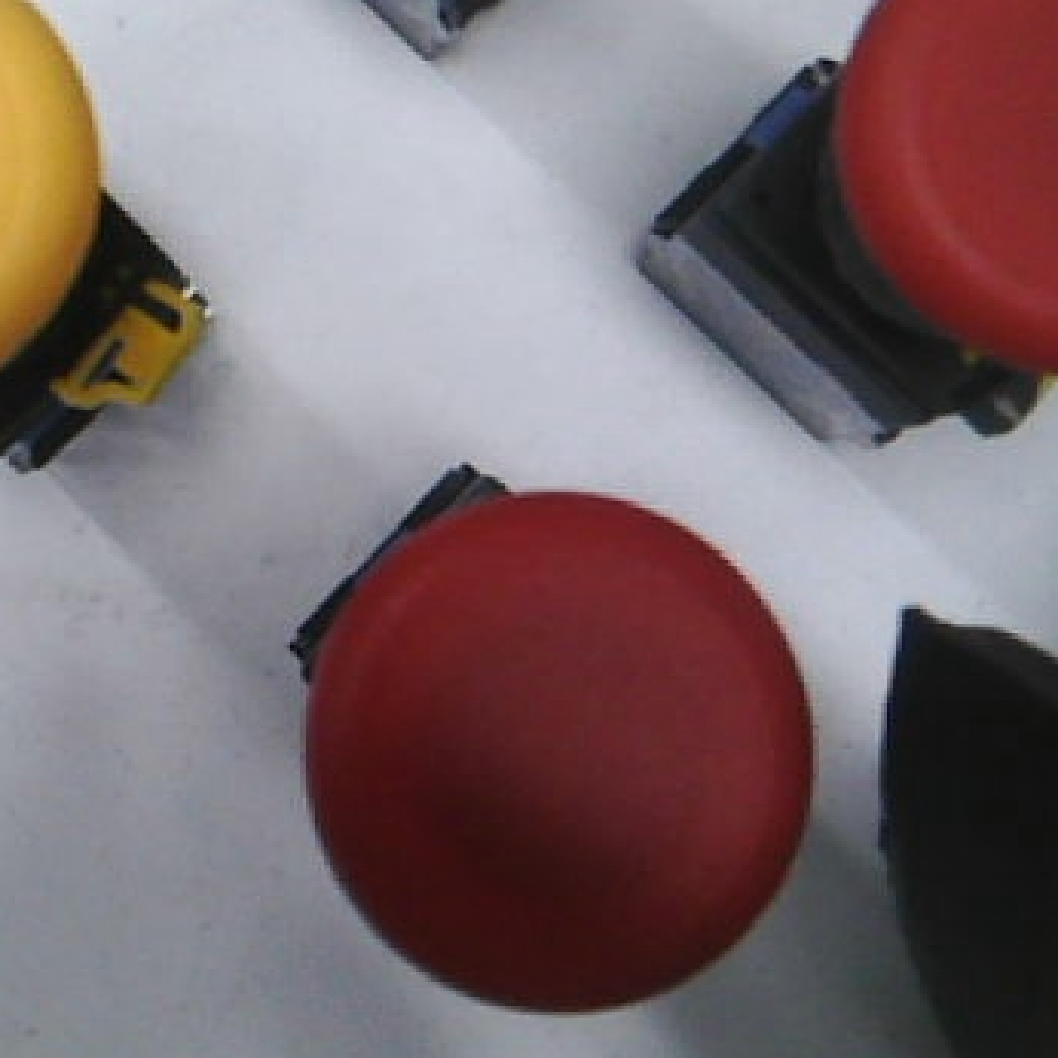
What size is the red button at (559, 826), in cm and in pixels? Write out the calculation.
Real size: about 3.7 cm
Edges: (559, 496), (559, 1010)
Size in the image = 1010 - 496 = 514 px
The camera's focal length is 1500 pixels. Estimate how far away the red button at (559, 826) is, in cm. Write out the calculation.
Distance = focal length * real size / size in the image = 1500 * 3.7 / 514 = 10.8 cm
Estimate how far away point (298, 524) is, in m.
0.186
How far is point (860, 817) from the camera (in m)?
0.185
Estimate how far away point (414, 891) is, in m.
0.109
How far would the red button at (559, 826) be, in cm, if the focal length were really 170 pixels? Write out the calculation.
Distance = focal length * real size / size in the image = 170 * 3.7 / 514 = 1.2 cm
